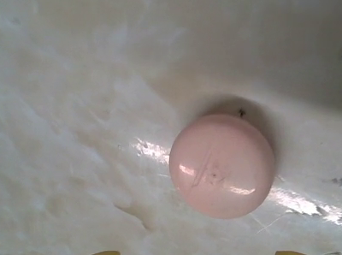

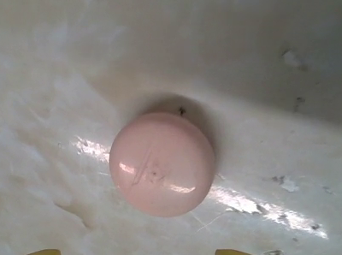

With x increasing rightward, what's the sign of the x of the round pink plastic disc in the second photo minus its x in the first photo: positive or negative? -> negative
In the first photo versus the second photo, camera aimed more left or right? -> left
